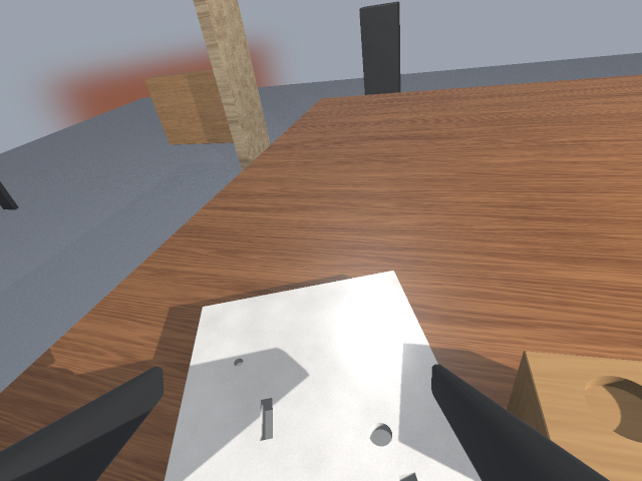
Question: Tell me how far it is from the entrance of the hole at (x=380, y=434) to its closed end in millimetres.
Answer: 6

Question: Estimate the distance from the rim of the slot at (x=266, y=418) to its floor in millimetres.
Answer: 11

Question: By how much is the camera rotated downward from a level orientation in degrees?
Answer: 34

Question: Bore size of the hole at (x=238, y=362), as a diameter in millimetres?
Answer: 6

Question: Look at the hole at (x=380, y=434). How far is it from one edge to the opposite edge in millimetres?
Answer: 11

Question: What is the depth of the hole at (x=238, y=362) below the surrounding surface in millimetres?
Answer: 4

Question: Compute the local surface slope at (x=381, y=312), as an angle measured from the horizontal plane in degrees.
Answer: 0

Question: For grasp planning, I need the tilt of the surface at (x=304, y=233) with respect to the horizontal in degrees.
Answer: 0

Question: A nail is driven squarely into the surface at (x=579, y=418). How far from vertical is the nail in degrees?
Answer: 0

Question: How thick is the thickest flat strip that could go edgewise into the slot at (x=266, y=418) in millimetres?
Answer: 6

